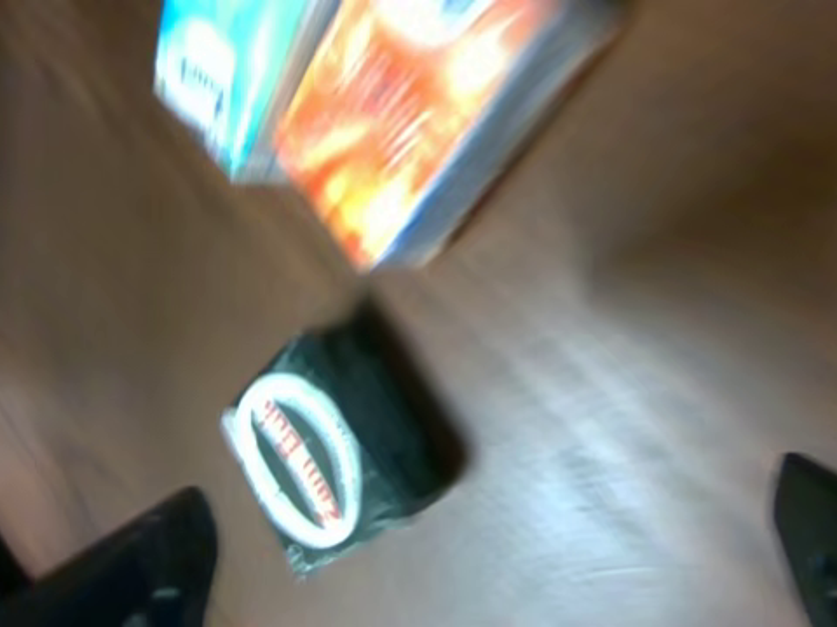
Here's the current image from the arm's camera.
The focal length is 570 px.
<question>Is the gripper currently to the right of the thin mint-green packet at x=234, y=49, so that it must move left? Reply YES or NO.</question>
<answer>YES.</answer>
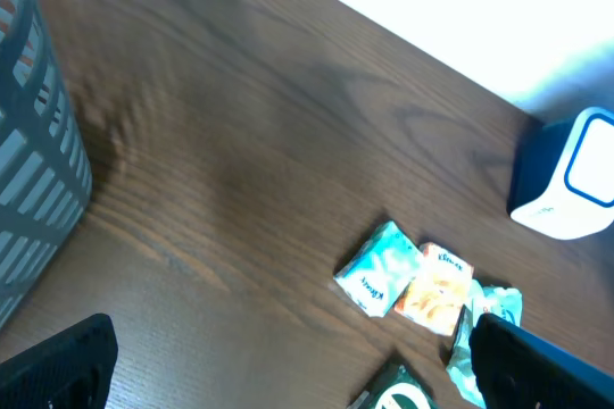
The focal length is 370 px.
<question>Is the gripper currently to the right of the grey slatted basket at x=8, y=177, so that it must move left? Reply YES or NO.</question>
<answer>YES.</answer>
